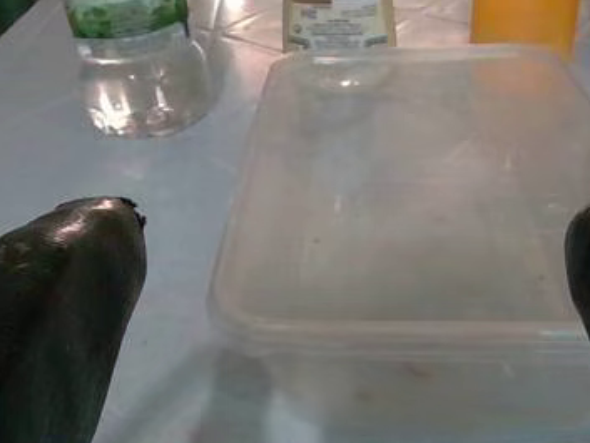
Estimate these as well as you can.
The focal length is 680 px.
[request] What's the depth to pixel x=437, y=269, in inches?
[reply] about 9.0 in
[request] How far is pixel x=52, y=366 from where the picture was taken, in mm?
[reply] about 71 mm
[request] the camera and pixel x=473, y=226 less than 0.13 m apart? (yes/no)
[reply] no
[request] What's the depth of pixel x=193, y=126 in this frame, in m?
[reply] about 0.342 m
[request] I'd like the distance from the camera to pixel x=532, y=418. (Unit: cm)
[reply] about 18.1 cm
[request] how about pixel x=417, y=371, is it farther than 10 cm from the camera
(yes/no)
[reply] yes
